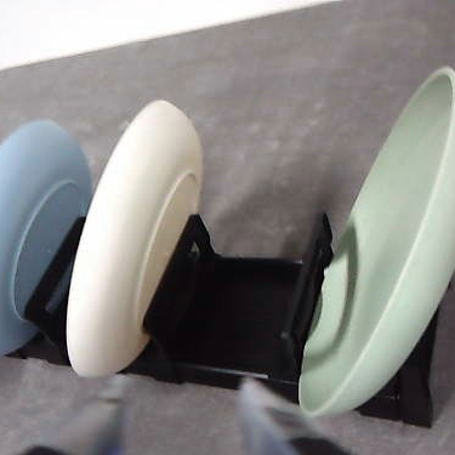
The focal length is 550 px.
**Tell me the along-axis distance from the gripper's tips to the blue plate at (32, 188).**
Counting only the direction the gripper points, the blue plate is ahead of the jaw tips by 27.7 centimetres.

**In this wrist-cam shot, is the blue plate on the left or the right side of the fingers?**
To line up with the blue plate, the gripper must shift left.

